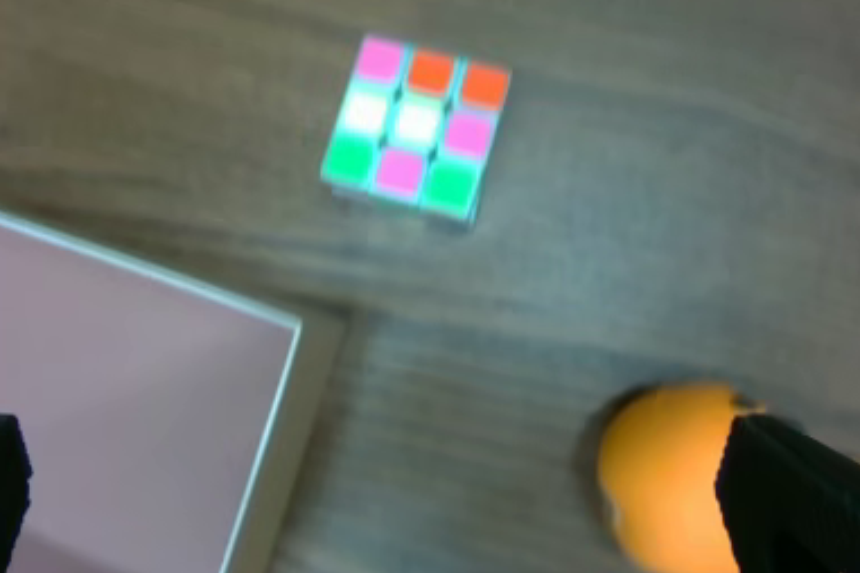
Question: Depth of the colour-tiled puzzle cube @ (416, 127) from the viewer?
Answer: roughly 26.0 cm

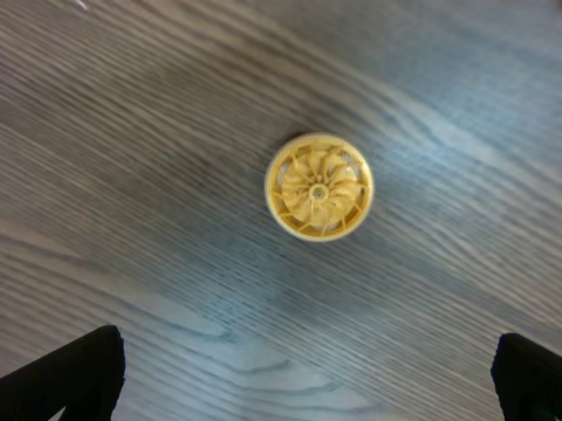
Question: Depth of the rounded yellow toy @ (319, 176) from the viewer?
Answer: roughly 17.7 cm

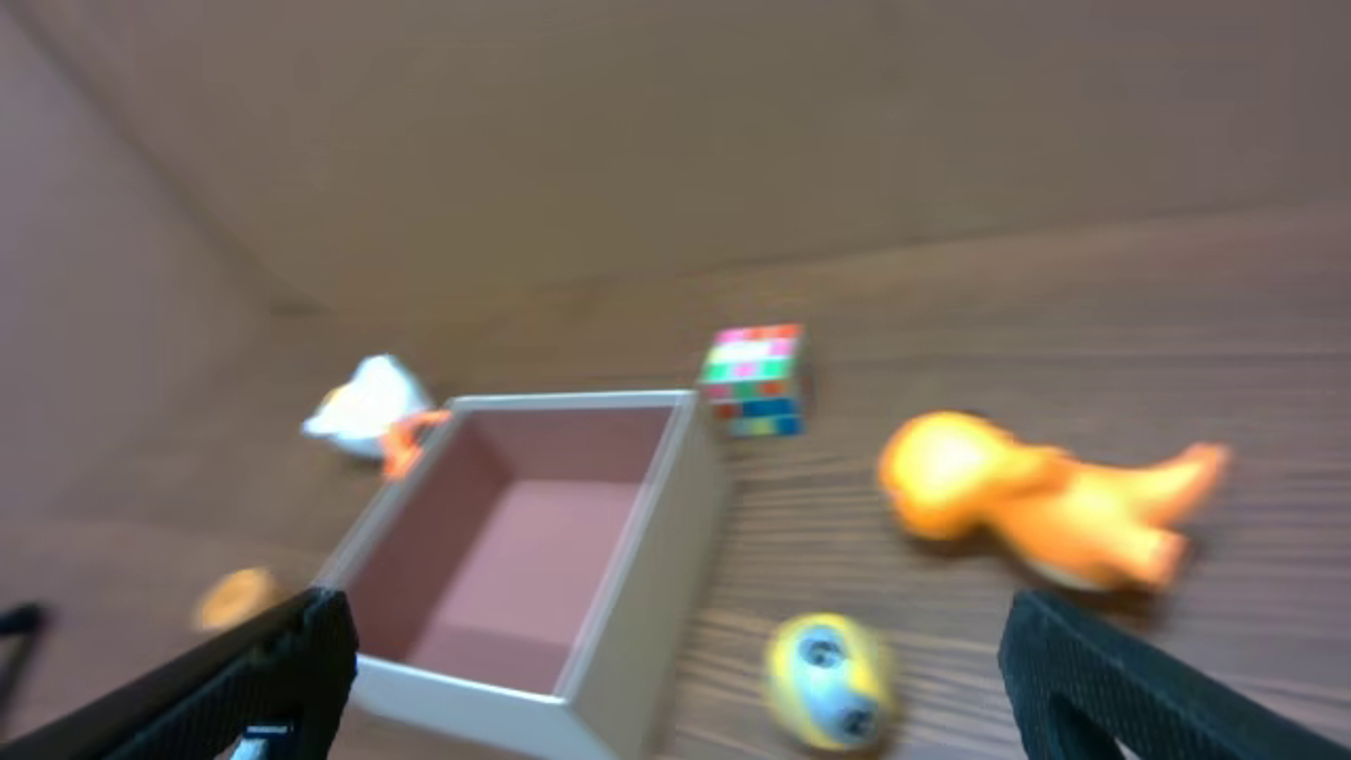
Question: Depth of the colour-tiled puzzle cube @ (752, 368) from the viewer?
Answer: roughly 46.5 cm

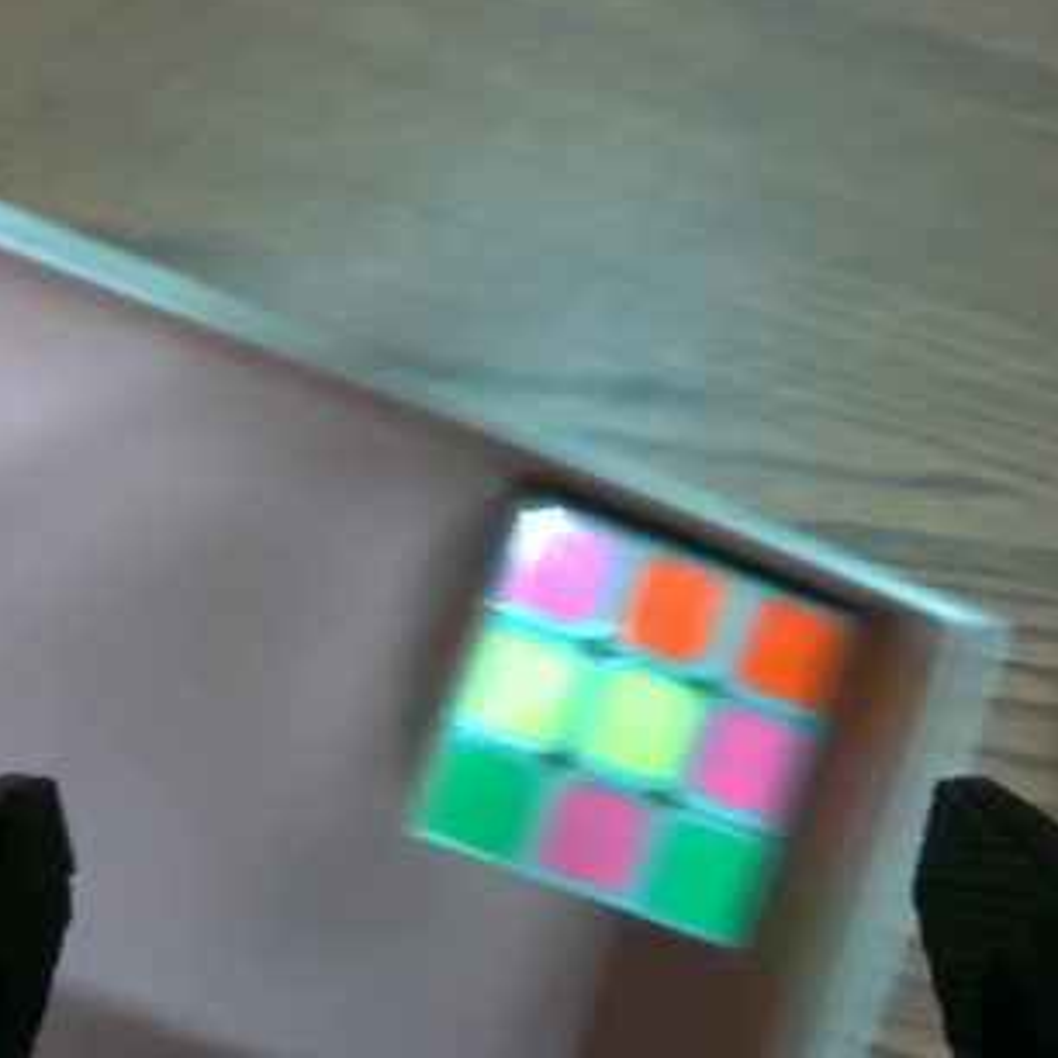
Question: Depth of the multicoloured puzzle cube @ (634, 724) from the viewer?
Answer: roughly 17.7 cm

